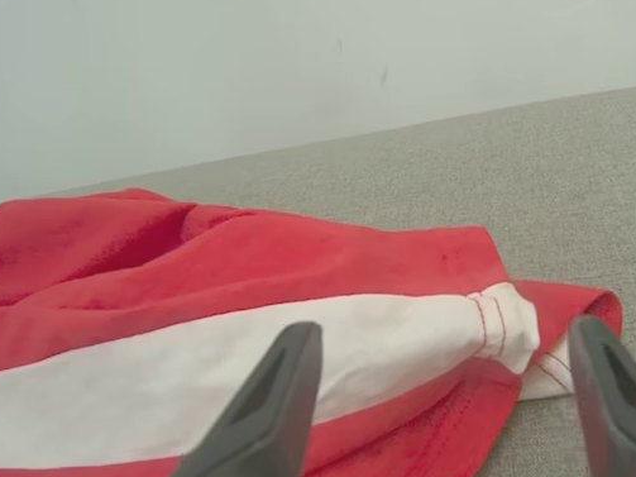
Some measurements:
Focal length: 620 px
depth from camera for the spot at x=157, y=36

Close to 69.5 centimeters.

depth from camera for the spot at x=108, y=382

Close to 20.8 centimeters.

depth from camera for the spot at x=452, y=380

Close to 17.7 centimeters.

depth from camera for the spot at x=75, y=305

Close to 24.0 centimeters.

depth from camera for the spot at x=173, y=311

Close to 20.3 centimeters.

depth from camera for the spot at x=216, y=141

Close to 73.2 centimeters.

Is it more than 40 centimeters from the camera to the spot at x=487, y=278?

No.

